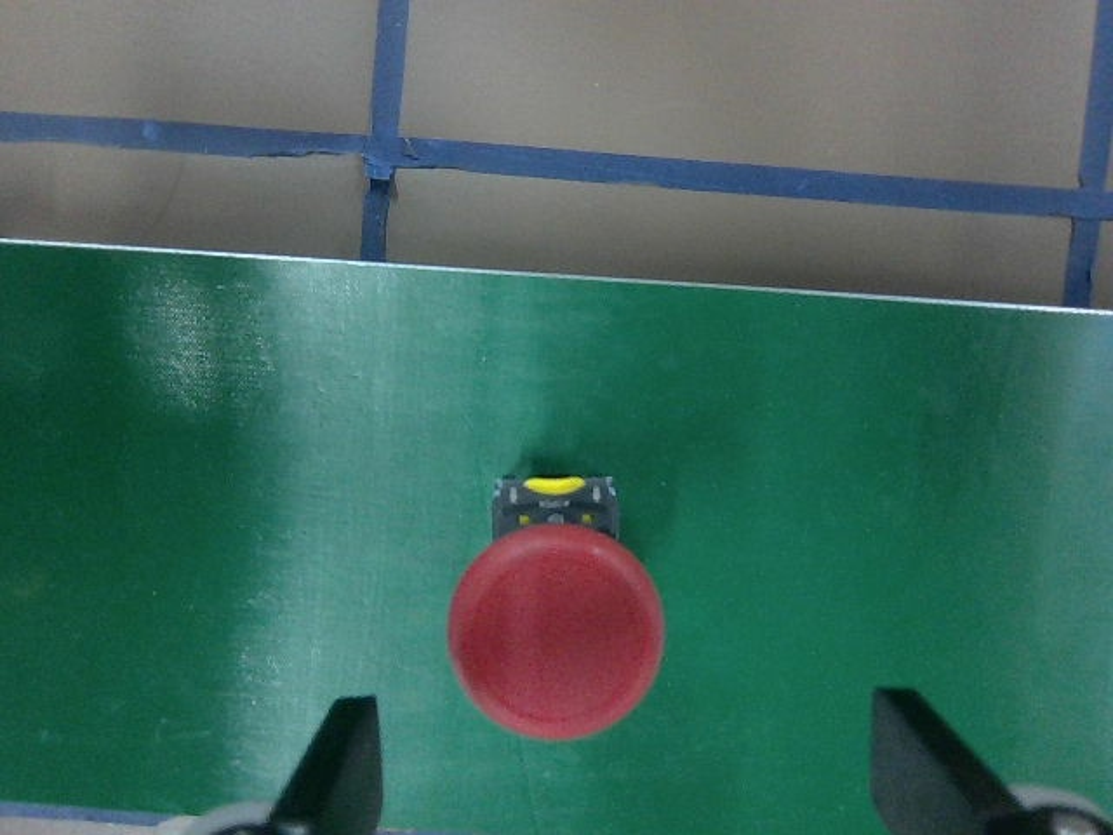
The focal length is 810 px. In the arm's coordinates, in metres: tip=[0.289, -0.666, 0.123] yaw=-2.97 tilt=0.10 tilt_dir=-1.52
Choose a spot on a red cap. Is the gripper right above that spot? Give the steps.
Red cap: at (553, 618)
Going straight down, the gripper lands at: (612, 673)
Error right in the picture: about -0.013 m
Error up in the picture: about 0.012 m
Picture right, in the arm's axes = (cos(yaw), sin(yaw)) = (cos(-2.97), sin(-2.97)) = (-0.985, -0.171)
Picture up, in the arm's axes = (-sin(yaw), cos(yaw)) = (0.171, -0.985)
Move = error right * picture right + error up * picture up = -0.013 * (-0.985, -0.171) + 0.012 * (0.171, -0.985) = (0.015, -0.010) m
Target = tip + move = (0.289, -0.666) + (0.015, -0.010) = (0.304, -0.676) m
Length of the move = sqrt(0.015^2 + (-0.010)^2) = 0.018 m
Lined up (within 0.02 m)? 0.018 < 0.02, so yes
